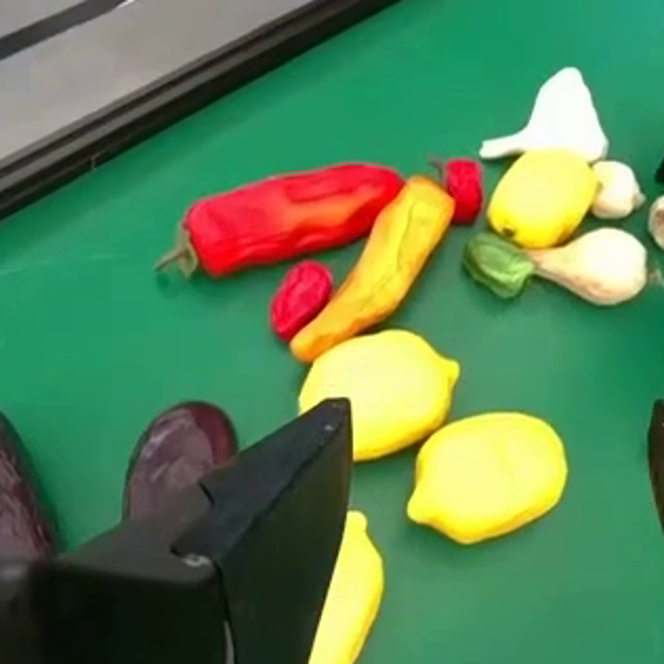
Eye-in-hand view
### To push the red pepper seen at (295, 215) toward the lemon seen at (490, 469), should I put my hand on the left or right side of the red pepper seen at (295, 215), as seen from the camera?
Options: right | left
left

### Suppose two grippers wait at opposite side edges of the image. Which one, right or left, has the longer reach to the lemon?
Options: left | right
left

### After turning the picture upside down, would the red pepper seen at (295, 215) end up nearer the top edge than the lemon?
Options: no | yes
no

